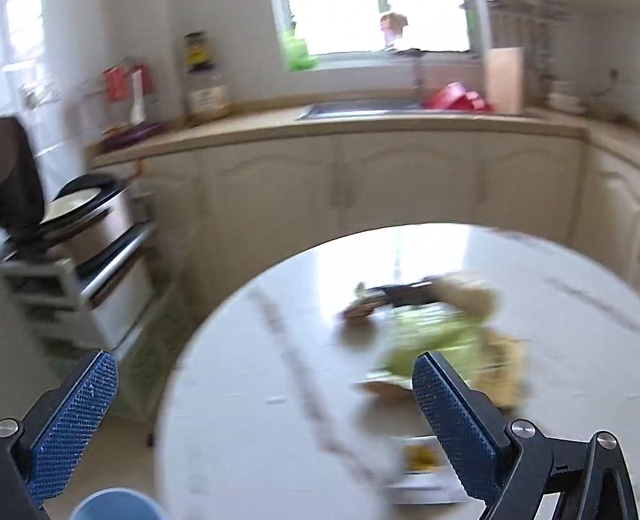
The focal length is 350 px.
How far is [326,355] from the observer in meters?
0.314

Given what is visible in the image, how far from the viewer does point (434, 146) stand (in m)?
0.972

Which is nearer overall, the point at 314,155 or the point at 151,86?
the point at 314,155

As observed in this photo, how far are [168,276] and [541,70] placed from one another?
193.5 centimetres

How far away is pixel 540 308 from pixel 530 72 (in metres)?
1.586

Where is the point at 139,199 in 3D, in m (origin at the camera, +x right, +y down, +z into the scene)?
(-0.535, -0.185, 0.952)

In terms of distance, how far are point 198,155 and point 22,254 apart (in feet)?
2.013

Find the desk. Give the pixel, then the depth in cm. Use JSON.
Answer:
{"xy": [295, 486], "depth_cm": 20.7}

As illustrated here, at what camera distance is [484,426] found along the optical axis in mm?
75

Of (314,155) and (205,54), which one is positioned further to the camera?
(205,54)

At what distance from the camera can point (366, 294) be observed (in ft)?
1.131

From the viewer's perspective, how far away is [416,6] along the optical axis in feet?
4.330

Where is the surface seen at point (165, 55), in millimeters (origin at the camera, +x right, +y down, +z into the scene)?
(-618, -871, 1204)

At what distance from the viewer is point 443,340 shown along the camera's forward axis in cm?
28.1

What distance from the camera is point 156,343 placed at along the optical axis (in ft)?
3.321

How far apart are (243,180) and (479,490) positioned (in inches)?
42.42

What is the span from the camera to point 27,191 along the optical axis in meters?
0.543
